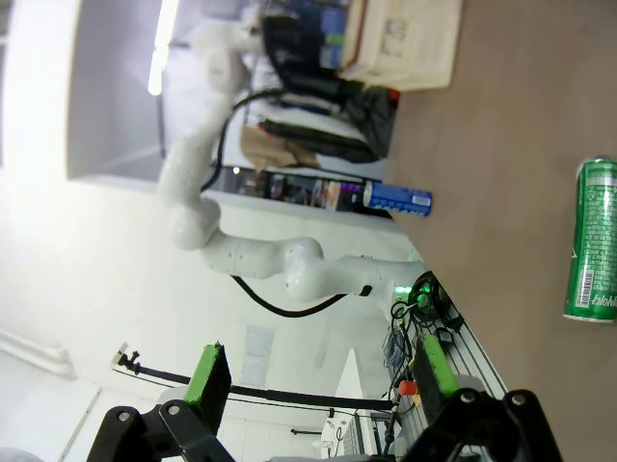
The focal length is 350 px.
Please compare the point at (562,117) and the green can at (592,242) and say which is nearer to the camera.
the green can at (592,242)
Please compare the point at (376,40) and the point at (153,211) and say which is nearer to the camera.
the point at (376,40)
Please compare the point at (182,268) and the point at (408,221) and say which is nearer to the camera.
the point at (408,221)
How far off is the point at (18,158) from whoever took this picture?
approximately 159.2 centimeters
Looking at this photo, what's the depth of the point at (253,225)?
approximately 164.7 centimeters
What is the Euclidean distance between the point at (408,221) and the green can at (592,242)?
approximately 58.3 centimeters
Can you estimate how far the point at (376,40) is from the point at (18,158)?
approximately 211.6 centimeters
